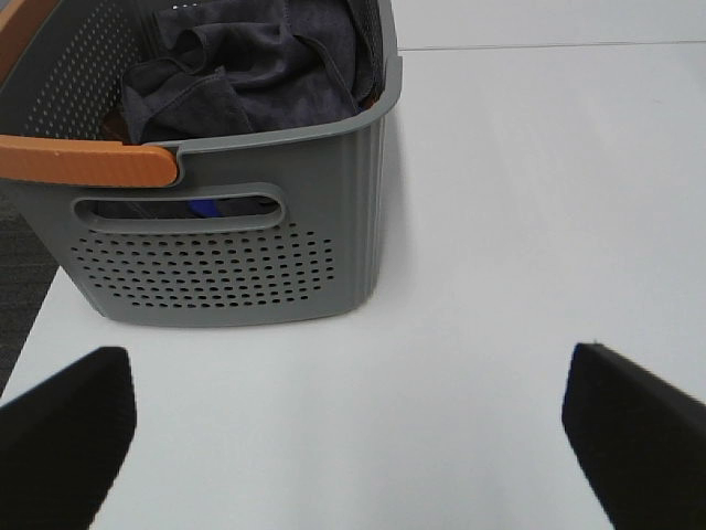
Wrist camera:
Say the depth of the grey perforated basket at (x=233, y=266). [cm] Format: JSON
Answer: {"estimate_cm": 36.0}
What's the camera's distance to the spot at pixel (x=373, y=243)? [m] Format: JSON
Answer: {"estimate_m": 0.388}
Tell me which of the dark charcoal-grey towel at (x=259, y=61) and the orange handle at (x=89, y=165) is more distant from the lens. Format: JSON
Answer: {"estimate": "dark charcoal-grey towel"}
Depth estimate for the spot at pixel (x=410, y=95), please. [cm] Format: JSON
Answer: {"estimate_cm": 63.4}
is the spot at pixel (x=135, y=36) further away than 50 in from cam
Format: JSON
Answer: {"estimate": false}
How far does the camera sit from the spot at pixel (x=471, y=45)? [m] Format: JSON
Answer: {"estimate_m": 0.705}
